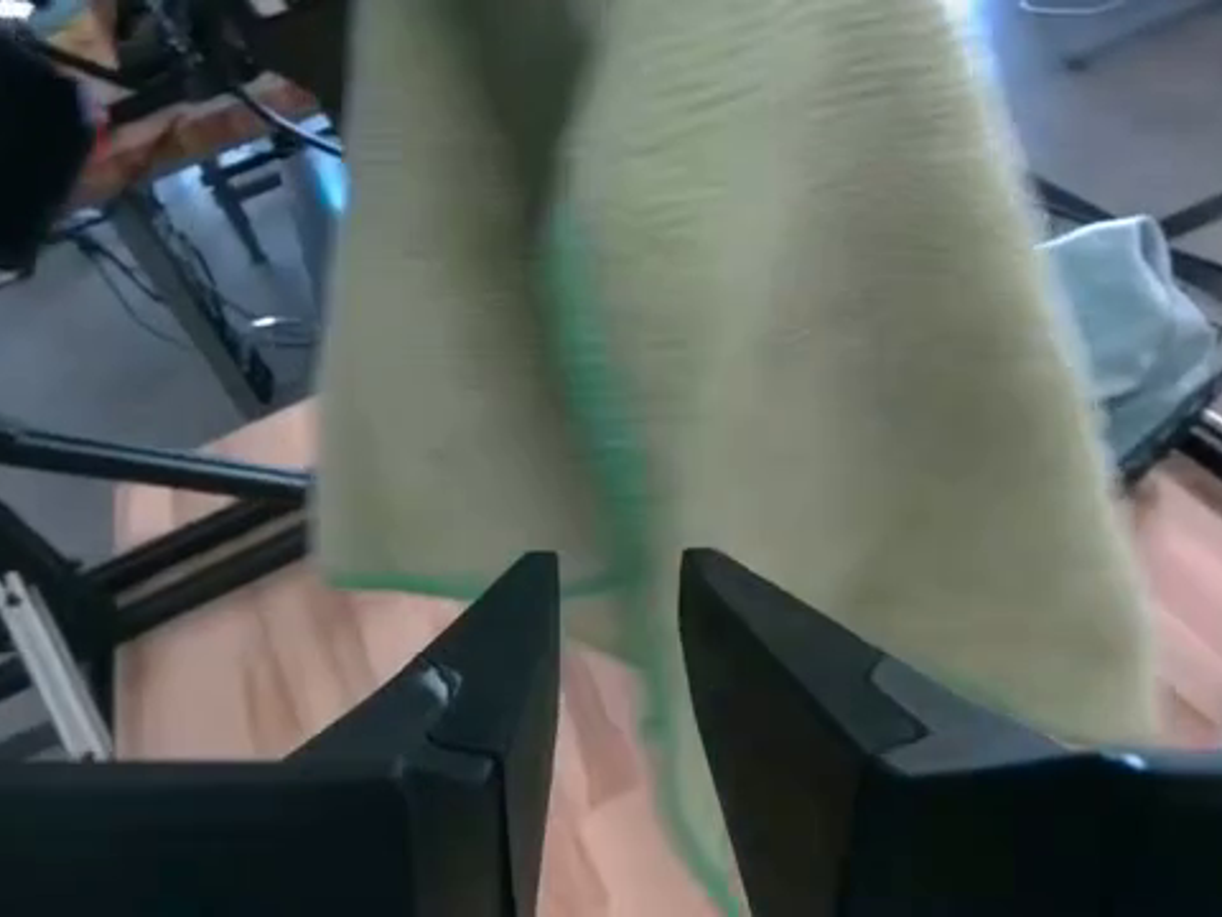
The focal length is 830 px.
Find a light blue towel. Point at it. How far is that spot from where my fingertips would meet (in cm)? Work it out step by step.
Where the fingertips would meet: at (642, 592), depth: about 10.9 cm
Light blue towel: at (1139, 322), depth: about 47.1 cm
Forward = object depth - fingertip depth = 47.1 - 10.9 = 36.2 cm
Right of the fingertips: about 32.1 cm
Down from the fingertips: about -9.3 cm
Distance = sqrt(forward^2 + right^2 + down^2) = sqrt(36.2^2 + 32.1^2 + (-9.3)^2) = 49.3 cm
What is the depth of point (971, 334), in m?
0.144
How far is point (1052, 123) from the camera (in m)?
2.240
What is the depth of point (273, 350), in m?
2.019
